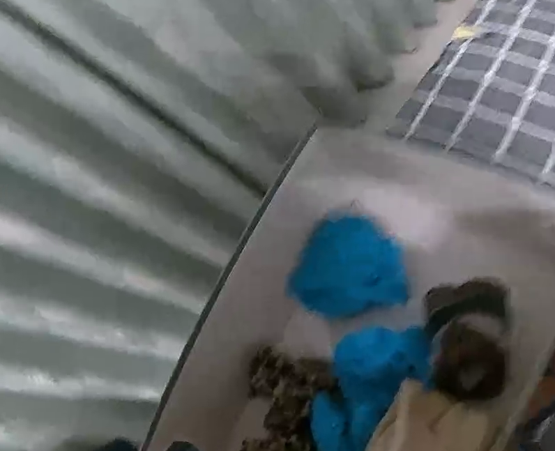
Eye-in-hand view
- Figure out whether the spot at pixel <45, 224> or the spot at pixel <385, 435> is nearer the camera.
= spot at pixel <385, 435>
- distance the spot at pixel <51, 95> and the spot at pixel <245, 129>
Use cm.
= 42.3
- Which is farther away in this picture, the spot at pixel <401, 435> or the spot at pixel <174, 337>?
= spot at pixel <174, 337>
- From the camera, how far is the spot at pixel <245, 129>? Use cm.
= 91.3
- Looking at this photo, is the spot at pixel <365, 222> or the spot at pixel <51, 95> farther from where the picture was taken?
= spot at pixel <51, 95>
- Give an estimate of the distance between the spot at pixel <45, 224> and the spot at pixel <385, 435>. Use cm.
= 65.3
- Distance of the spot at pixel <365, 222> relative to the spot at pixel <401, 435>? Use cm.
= 15.6
